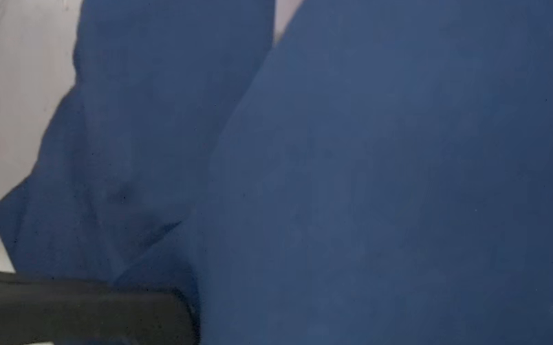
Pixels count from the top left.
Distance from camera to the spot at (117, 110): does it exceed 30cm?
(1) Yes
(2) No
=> (2) No
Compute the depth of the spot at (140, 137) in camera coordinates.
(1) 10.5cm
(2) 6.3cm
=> (1) 10.5cm
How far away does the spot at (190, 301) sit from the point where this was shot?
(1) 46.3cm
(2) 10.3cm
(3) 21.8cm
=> (2) 10.3cm
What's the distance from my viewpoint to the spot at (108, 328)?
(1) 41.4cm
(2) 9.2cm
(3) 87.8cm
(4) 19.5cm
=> (2) 9.2cm
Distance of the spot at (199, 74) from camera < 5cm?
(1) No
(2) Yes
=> (1) No
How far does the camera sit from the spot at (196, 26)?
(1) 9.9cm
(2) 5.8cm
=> (1) 9.9cm
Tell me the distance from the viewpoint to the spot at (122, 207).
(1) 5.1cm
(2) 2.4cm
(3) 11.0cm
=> (3) 11.0cm
